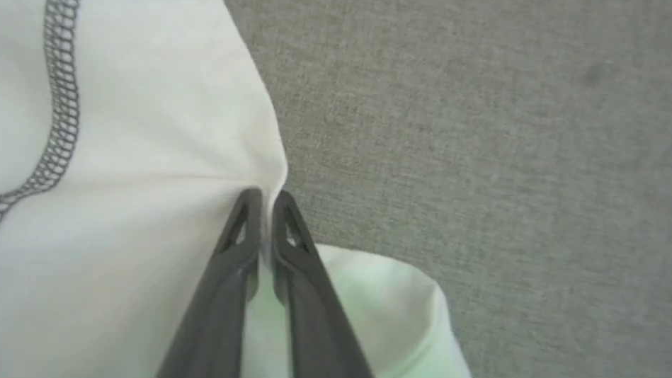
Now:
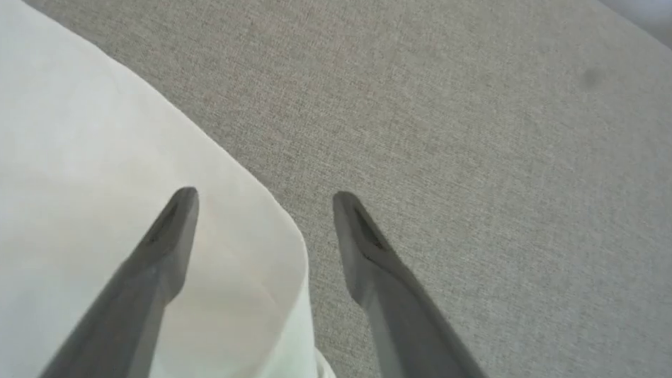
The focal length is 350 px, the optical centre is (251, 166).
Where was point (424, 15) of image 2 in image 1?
out of view
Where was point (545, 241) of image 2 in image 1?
out of view
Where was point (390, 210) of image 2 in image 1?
[497, 63]
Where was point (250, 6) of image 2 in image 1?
out of view
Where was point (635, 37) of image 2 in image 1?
out of view
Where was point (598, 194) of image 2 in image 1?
out of view
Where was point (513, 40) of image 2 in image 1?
out of view
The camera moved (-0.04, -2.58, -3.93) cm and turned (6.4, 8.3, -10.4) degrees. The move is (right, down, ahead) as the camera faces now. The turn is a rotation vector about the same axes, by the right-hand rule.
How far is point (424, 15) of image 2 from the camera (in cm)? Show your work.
Same point in image 1: out of view, so can't triangulate
Estimated depth ≈ 18.2 cm
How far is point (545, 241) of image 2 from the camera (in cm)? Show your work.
Same point in image 1: out of view, so can't triangulate
Estimated depth ≈ 17.0 cm
